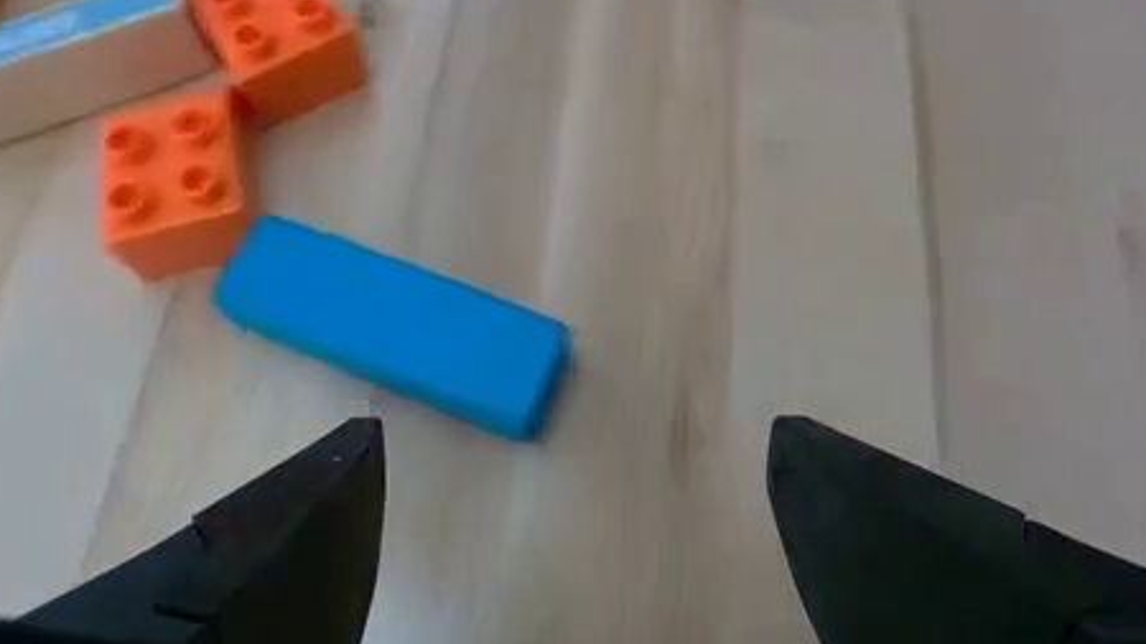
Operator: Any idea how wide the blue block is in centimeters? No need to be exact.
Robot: 3 cm
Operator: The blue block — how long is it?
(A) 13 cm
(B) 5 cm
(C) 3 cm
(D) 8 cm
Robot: (D)
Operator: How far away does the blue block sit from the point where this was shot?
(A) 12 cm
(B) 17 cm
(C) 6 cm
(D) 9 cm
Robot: (B)
